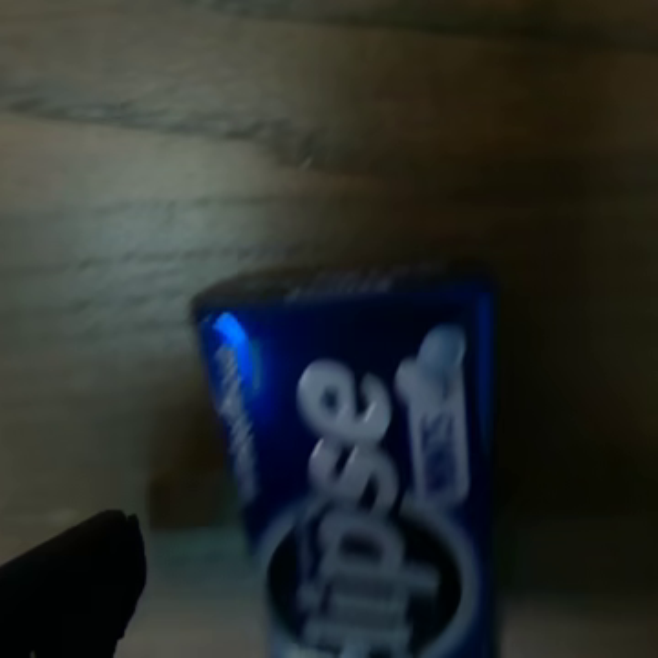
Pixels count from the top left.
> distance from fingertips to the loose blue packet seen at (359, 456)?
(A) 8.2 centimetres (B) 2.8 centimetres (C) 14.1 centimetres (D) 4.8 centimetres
B
